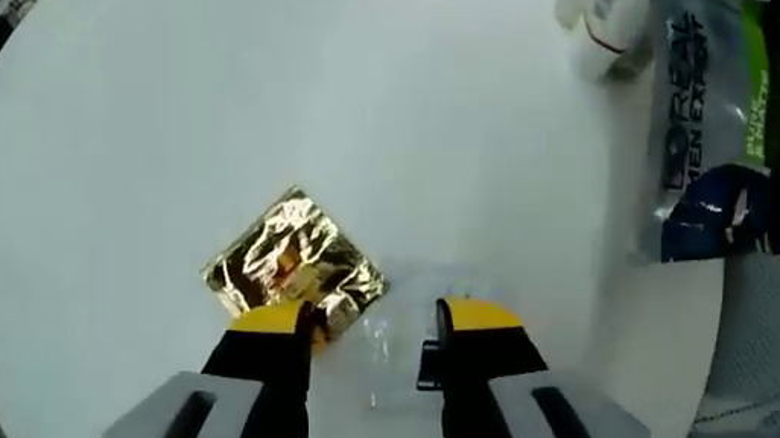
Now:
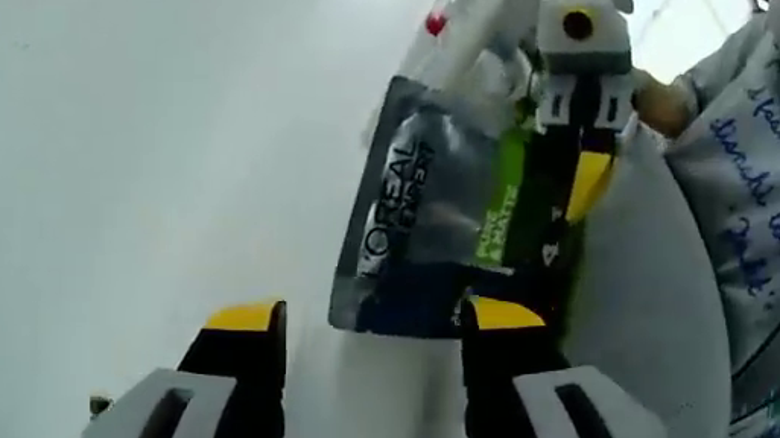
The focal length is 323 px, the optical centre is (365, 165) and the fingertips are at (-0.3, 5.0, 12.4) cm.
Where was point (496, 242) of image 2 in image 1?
[758, 137]
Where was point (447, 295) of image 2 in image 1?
[727, 206]
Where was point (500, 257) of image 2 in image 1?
[763, 155]
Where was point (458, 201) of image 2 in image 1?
[727, 88]
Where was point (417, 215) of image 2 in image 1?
[703, 107]
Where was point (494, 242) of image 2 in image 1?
[757, 137]
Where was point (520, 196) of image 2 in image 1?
[770, 82]
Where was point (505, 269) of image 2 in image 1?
[765, 170]
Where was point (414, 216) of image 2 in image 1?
[701, 109]
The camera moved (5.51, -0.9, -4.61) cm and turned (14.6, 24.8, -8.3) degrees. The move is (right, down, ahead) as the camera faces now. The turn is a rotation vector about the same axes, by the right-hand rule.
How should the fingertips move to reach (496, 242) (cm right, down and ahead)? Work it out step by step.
Match in image 1: (758, 137)
Lens distortion: too large to triangulate
Estimated depth ~ 15.1 cm
Right of the camera ~ 6.7 cm
Down from the camera ~ 3.9 cm
Offset = (right, down, depth) - fingertips = (6.7, 3.9, 15.1) - (-0.3, 5.0, 12.4) = (7.0, -1.1, 2.7) cm
Would the fingertips close on that exact spot? no
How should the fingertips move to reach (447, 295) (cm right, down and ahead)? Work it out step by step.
Match in image 1: (727, 206)
Lens distortion: too large to triangulate
Estimated depth ~ 14.2 cm
Right of the camera ~ 3.9 cm
Down from the camera ~ 6.2 cm
Offset = (right, down, depth) - fingertips = (3.9, 6.2, 14.2) - (-0.3, 5.0, 12.4) = (4.2, 1.2, 1.8) cm
Would the fingertips close on that exact spot? no
